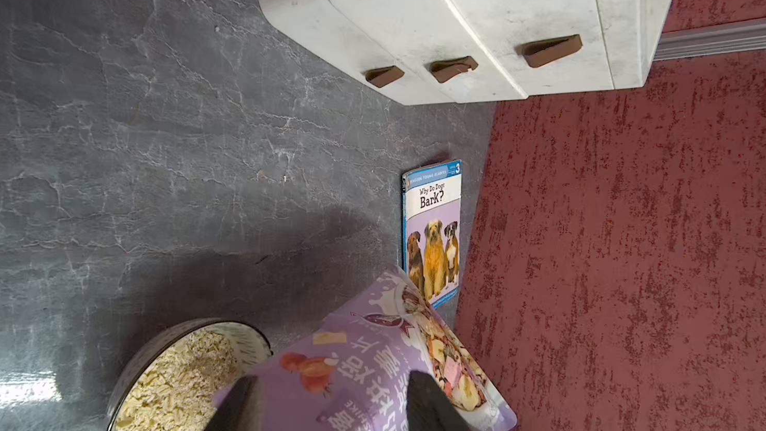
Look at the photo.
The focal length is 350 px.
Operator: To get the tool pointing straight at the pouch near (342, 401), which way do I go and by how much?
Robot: 0.5 cm right, 11.3 cm down
